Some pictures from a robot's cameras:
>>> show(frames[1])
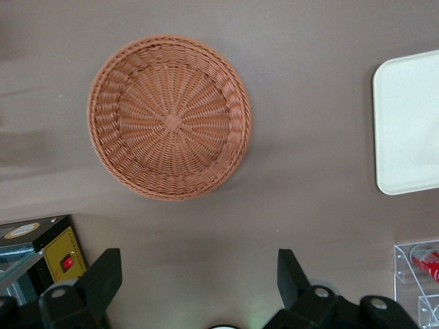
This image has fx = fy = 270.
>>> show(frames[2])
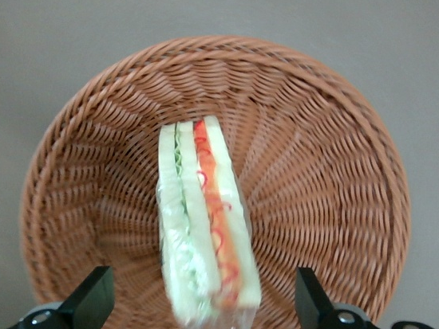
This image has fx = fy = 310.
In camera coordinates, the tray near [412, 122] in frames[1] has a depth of 513 millimeters.
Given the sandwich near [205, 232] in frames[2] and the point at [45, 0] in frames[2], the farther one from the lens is the point at [45, 0] in frames[2].
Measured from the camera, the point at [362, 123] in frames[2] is 225 millimeters away.
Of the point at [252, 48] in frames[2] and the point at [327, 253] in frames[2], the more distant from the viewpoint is the point at [327, 253] in frames[2].
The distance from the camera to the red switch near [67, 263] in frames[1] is 547 millimeters.
